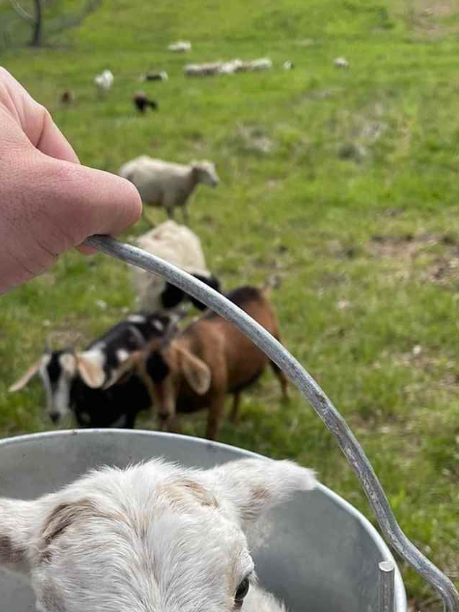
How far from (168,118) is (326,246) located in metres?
8.08

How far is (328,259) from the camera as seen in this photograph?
28.2 feet

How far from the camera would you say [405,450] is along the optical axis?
5.08 meters

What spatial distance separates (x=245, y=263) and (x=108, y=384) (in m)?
3.63

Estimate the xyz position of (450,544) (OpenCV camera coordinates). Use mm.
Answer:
(1065, 1154, 4071)

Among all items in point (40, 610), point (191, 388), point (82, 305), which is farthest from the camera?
point (82, 305)

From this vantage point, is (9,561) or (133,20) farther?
(133,20)

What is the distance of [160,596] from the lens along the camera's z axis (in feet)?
5.20

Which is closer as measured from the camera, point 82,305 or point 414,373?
point 414,373

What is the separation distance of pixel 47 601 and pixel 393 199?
9106mm

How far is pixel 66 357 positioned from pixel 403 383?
90.0 inches

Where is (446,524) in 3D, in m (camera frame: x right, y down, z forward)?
(1.07, 1.09, 4.20)

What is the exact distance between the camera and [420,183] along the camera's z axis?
10.8 meters

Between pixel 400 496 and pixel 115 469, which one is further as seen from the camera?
pixel 400 496

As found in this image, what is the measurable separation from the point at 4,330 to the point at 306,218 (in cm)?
398

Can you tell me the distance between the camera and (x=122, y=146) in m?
13.9

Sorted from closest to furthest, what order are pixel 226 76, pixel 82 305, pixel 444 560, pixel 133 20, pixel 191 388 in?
pixel 444 560
pixel 191 388
pixel 82 305
pixel 226 76
pixel 133 20

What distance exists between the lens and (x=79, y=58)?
90.7 feet

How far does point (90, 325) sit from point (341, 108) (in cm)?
958

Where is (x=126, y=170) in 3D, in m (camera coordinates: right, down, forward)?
(-1.31, -1.69, 10.77)

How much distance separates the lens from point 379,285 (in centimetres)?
777

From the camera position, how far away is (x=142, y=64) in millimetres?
25732

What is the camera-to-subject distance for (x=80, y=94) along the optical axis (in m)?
20.9
